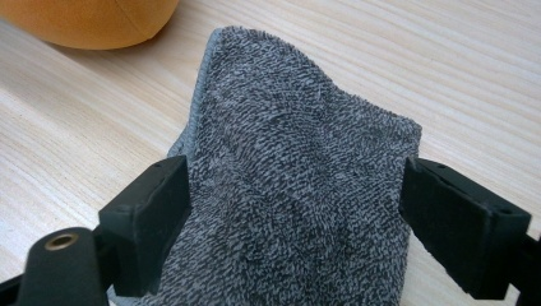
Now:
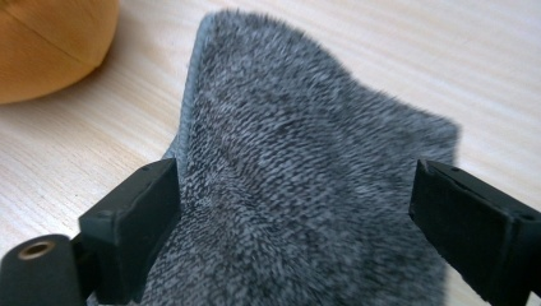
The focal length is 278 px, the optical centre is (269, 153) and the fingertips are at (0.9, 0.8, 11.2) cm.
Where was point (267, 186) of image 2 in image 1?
[261, 165]
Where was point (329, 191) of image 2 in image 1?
[311, 171]
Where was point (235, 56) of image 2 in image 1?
[238, 63]
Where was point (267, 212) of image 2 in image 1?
[260, 186]
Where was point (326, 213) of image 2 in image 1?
[308, 187]
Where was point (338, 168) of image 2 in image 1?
[320, 156]
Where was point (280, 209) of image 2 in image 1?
[271, 183]
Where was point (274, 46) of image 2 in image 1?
[270, 56]
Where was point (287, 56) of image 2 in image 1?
[280, 64]
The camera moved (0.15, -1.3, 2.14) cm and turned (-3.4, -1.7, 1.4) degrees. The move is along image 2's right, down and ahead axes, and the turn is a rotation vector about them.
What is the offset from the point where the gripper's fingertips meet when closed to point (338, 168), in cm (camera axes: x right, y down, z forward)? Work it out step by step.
Same point in image 1: (320, 156)
Lens distortion: small
Corrected for the turn = (320, 156) rotated by (3.4, 1.7, -1.4) degrees = (329, 138)
Disparity in y = 138 − 168 = -30 px
Pixels from centre = 138 − 153 = -15 px
Depth = (focal length × move down − pixels from centre × move ahead) / disparity = (278 × (-1.3) − (-15) × 2.14) / (-30) = (-361.4 − (-32.1)) / (-30) = -329.3 / (-30) = 11.0 cm
Right of the camera = (x − centre x) × depth / focal length = (338 − 269) × 11.0 / 278 = 2.7 cm
Down from the camera = (y − centre y) × depth / focal length = (168 − 153) × 11.0 / 278 = 0.6 cm
Offset = (right, down, depth) − fingertips = (2.7, 0.6, 11.0) − (0.9, 0.8, 11.2) = (1.8, -0.2, -0.2) cm
Would the fingertips close on that exact spot? yes
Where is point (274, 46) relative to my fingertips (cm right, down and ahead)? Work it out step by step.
Same point in image 1: (270, 56)
Lens distortion: small
Corrected for the turn = (270, 56) rotated by (3.4, 1.7, -1.4) degrees = (276, 37)
Disparity in y = 37 − 46 = -9 px, too small to triangulate
Estimated depth ≈ 15.1 cm
Right of the camera = (x − centre x) × depth / focal length = (274 − 269) × 15.1 / 278 = 0.3 cm
Down from the camera = (y − centre y) × depth / focal length = (46 − 153) × 15.1 / 278 = -5.8 cm
Offset = (right, down, depth) − fingertips = (0.3, -5.8, 15.1) − (0.9, 0.8, 11.2) = (-0.6, -6.6, 3.9) cm
Would the fingertips close on that exact spot? no
